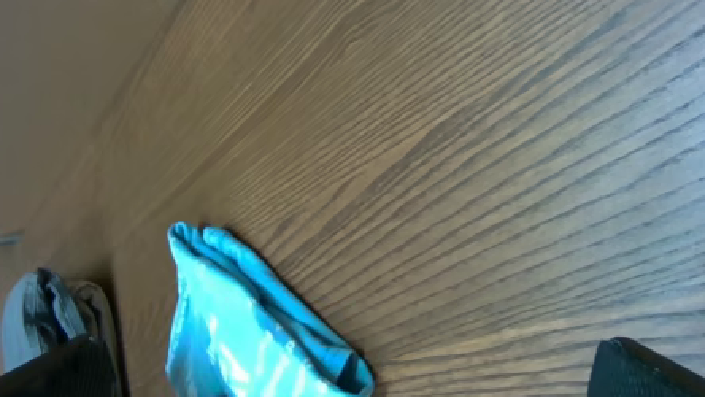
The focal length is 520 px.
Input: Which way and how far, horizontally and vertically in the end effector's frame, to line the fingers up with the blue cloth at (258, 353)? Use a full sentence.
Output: The in-plane displacement from the gripper axis to the blue cloth at (258, 353) amounts to 7.3 cm left and 21.6 cm down.
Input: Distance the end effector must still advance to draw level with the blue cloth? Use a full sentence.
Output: The fingertips would draw level with the blue cloth after a forward move of 22.8 cm.
